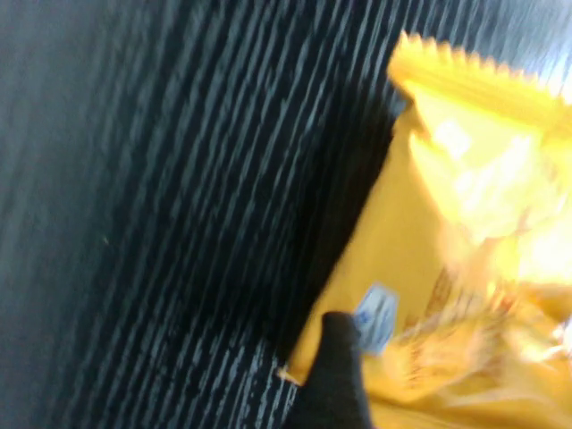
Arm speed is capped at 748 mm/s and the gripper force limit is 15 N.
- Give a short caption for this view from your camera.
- Shiny wrapper on a dark, ridged surface
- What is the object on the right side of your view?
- A yellow-orange packet
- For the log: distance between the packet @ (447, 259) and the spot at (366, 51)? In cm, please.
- 5.7 centimetres.
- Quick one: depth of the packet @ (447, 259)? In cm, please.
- 12.2 centimetres.
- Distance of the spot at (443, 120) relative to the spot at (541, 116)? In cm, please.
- 2.2 centimetres.
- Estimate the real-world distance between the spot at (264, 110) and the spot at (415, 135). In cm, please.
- 3.8 centimetres.
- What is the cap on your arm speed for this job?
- 748 mm/s
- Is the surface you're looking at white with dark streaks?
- No, it's dark with pale streaks
